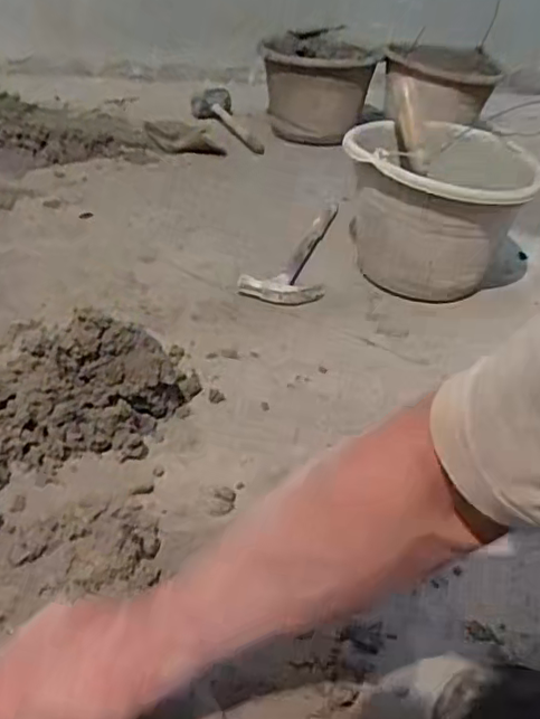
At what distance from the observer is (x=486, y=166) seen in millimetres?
1017

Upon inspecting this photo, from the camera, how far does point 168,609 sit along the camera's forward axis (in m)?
0.369

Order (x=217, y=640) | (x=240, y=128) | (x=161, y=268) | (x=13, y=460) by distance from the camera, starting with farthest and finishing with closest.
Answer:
(x=240, y=128), (x=161, y=268), (x=13, y=460), (x=217, y=640)

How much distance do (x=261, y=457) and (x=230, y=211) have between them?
610 mm

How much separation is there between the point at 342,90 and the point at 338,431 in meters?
0.956

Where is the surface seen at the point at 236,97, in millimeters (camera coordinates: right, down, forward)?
(-102, -801, 2012)

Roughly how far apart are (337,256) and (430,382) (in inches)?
12.20

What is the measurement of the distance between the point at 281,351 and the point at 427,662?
1.402 feet

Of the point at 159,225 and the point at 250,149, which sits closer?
the point at 159,225

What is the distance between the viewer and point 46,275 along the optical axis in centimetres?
102.0

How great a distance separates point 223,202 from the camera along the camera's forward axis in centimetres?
120.9

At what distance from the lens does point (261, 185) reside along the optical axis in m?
1.330

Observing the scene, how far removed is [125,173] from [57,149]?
0.156m

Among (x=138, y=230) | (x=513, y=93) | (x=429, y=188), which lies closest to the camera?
(x=429, y=188)

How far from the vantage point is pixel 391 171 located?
33.75 inches

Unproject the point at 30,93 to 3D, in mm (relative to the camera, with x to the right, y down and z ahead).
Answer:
(-702, -782, 1939)

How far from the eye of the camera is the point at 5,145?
134.5 cm

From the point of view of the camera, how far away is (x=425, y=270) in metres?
0.945

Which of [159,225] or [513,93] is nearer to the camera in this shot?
[159,225]

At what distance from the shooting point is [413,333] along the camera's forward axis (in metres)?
0.914

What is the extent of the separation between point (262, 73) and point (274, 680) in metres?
1.780

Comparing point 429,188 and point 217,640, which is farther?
point 429,188

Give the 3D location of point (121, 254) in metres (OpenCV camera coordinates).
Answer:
(-0.241, -0.170, 1.071)
